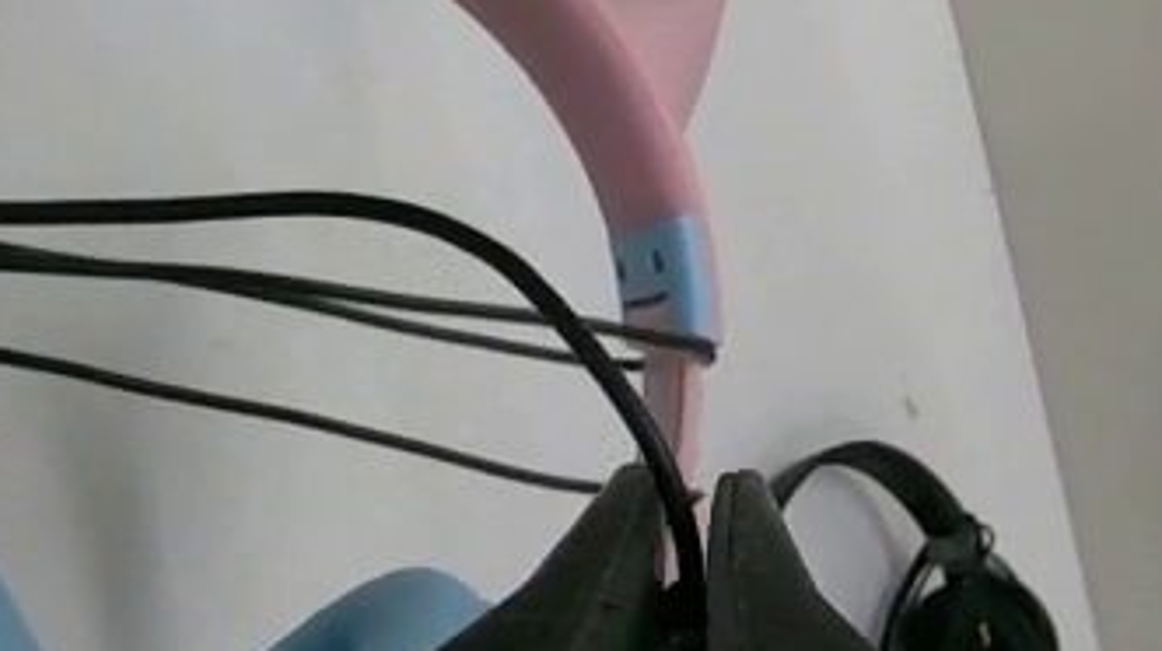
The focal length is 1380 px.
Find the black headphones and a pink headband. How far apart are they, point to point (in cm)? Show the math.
Black headphones: pixel (971, 642), depth ≈ 58.2 cm
Pink headband: pixel (614, 33), depth ≈ 23.6 cm
Difference in the image plane ≈ 22.1 cm
Depth difference = 58.2 − 23.6 = 34.6 cm
Total distance = √(difference in the image plane² + depth difference²) = √(22.1² + 34.6²) = 41.1 cm
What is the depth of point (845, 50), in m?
0.694
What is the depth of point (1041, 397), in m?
0.792
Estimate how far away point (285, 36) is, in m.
0.430
